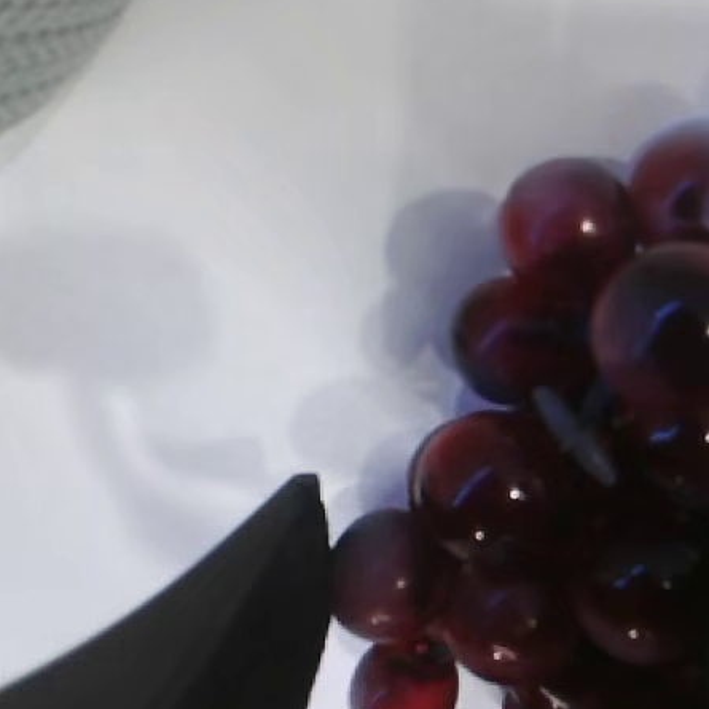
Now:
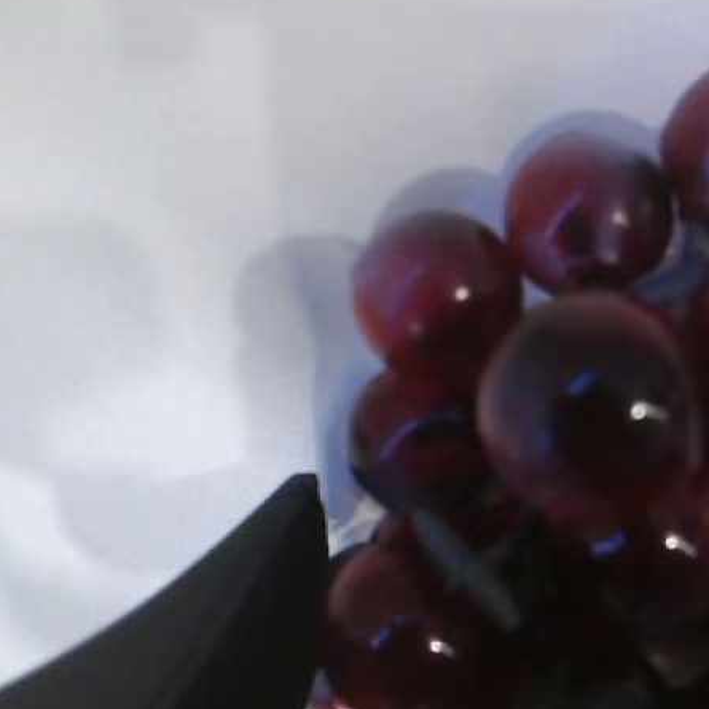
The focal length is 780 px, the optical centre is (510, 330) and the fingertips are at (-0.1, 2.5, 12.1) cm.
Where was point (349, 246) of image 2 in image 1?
[489, 203]
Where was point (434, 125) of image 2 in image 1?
[566, 118]
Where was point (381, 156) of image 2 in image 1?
[519, 138]
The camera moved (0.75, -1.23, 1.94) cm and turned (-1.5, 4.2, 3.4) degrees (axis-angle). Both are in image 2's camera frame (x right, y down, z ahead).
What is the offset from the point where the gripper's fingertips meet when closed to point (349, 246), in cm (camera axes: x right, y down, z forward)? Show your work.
In image 1: (489, 203)
Lens distortion: small
Corrected for the turn = (489, 203) rotated by (1.5, -4.2, -3.4) degrees = (423, 184)
Disparity in x = 423 - 349 = 74 px
Pixels from centre = 423 - 510 = -87 px
Depth = (focal length * move right - pixels from centre * move ahead) / disparity = (780 * 0.75 - (-87) * 1.94) / 74 = (585 - (-168.78)) / 74 = 753.78 / 74 = 10.2 cm
Right of the camera = (x - centre x) * depth / focal length = (349 - 510) * 10.2 / 780 = -2.1 cm
Down from the camera = (y - centre y) * depth / focal length = (246 - 330) * 10.2 / 780 = -1.1 cm
From the fingertips = (right, down, depth) - fingertips = (-2.1, -1.1, 10.2) - (-0.1, 2.5, 12.1) = (-2.0, -3.6, -1.9) cm
Between the fingers? no
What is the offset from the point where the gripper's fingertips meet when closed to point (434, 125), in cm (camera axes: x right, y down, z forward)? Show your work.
In image 1: (566, 118)
Lens distortion: small
Corrected for the turn = (566, 118) rotated by (1.5, -4.2, -3.4) degrees = (496, 95)
Disparity in x = 496 - 434 = 62 px
Pixels from centre = 496 - 510 = -14 px
Depth = (focal length * move right - pixels from centre * move ahead) / disparity = (780 * 0.75 - (-14) * 1.94) / 62 = (585 - (-27.16)) / 62 = 612.16 / 62 = 9.9 cm
Right of the camera = (x - centre x) * depth / focal length = (434 - 510) * 9.9 / 780 = -1.0 cm
Down from the camera = (y - centre y) * depth / focal length = (125 - 330) * 9.9 / 780 = -2.6 cm
From the fingertips = (right, down, depth) - fingertips = (-1.0, -2.6, 9.9) - (-0.1, 2.5, 12.1) = (-0.9, -5.1, -2.2) cm
Between the fingers? no
